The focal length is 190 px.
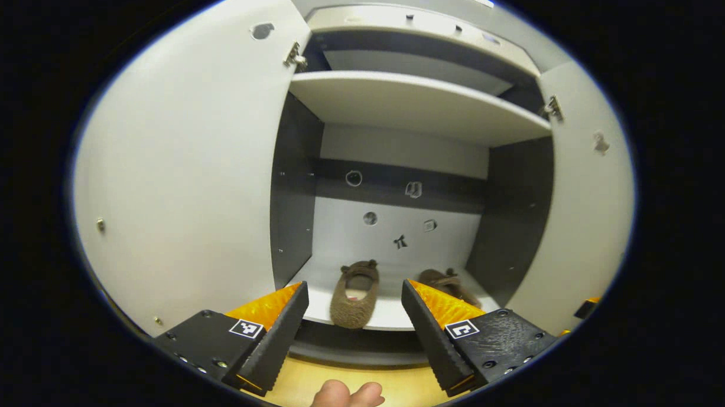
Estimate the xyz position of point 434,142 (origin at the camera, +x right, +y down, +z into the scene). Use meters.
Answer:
(0.209, -0.201, 0.492)

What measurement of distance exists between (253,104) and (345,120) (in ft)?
1.062

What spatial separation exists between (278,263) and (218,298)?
0.621 ft

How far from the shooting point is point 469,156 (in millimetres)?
491

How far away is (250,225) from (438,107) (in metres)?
0.398

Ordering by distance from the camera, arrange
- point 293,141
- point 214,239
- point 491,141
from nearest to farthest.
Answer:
point 214,239, point 293,141, point 491,141

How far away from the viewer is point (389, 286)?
42.9 centimetres

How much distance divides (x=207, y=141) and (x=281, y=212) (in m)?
0.224

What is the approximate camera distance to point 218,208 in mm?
149

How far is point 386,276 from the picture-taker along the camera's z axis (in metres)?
0.483

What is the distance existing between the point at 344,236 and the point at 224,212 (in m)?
0.396

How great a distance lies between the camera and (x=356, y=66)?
38.1 cm

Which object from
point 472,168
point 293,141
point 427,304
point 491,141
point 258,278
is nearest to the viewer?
point 427,304

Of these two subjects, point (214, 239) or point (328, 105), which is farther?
point (328, 105)

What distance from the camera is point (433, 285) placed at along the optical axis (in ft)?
1.099

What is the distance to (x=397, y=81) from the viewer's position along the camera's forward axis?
0.240 meters

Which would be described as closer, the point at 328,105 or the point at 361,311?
the point at 361,311

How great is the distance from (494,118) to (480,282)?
473 mm

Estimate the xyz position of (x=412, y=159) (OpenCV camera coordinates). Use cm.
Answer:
(14.0, -13.9, 50.0)

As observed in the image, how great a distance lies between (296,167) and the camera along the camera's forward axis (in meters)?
0.369

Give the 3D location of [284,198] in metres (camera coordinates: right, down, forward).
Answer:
(-0.146, -0.010, 0.332)

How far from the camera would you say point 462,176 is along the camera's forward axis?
49.8cm

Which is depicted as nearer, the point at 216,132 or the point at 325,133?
the point at 216,132
